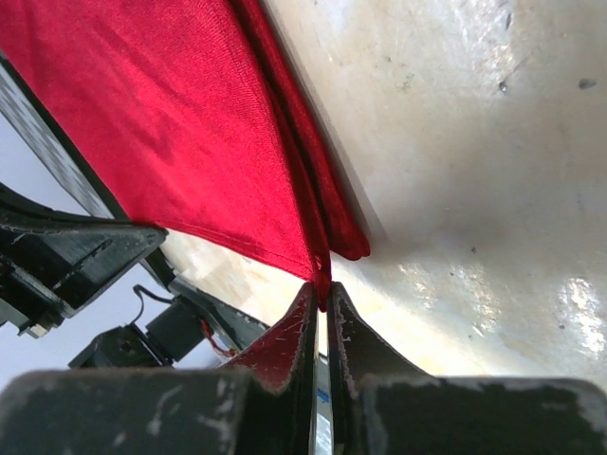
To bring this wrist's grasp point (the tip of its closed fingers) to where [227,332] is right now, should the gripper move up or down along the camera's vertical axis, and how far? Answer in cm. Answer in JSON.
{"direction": "down", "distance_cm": 10.0}

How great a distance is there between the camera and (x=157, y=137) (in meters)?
0.208

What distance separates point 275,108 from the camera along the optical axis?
0.112 meters

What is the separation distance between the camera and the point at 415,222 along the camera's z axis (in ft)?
0.347

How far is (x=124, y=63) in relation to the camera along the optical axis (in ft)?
0.581

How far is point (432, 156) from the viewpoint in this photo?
0.087 meters

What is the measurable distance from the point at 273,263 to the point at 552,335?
4.76 inches

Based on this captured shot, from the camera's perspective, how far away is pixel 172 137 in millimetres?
194

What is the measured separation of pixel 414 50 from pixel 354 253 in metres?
0.071

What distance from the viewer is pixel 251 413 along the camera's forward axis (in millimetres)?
36

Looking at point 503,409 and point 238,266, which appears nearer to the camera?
point 503,409

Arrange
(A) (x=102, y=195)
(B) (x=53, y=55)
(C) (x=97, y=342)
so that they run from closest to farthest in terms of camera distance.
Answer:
(B) (x=53, y=55), (A) (x=102, y=195), (C) (x=97, y=342)

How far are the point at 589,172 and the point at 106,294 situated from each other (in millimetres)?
841

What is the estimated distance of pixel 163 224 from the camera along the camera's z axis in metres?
0.290

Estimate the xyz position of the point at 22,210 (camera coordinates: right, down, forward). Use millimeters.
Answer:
(-190, -11, 291)

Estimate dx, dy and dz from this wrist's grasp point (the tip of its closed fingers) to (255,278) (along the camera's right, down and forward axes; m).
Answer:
(-0.038, 0.011, 0.116)

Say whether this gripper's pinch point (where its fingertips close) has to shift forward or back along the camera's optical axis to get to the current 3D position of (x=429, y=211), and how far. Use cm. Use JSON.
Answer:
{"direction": "back", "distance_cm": 4.9}

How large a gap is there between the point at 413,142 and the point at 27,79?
0.271 m

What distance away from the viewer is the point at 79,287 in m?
0.303

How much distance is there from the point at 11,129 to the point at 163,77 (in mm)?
681

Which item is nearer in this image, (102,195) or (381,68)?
(381,68)

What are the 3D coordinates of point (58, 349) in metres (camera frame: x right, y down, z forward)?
(-0.426, 0.213, 0.743)

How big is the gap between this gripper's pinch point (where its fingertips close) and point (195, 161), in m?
0.086

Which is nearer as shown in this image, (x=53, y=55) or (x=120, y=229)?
(x=53, y=55)

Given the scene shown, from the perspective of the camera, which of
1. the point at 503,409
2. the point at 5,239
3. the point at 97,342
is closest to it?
the point at 503,409

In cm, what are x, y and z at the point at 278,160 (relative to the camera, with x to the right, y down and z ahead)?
(-0.8, -2.1, 13.1)

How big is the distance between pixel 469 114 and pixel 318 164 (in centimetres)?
5.0
